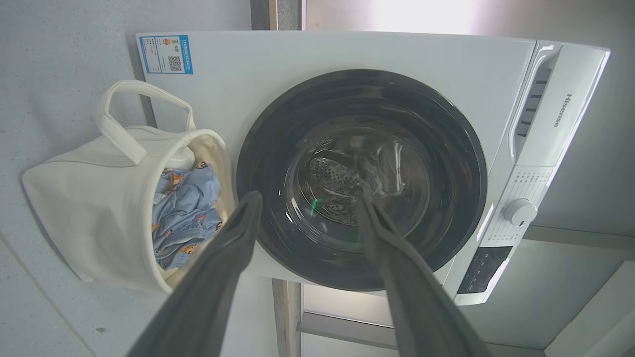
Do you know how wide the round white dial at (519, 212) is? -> approximately 0.053 m
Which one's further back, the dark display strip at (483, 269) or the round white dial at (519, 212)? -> the dark display strip
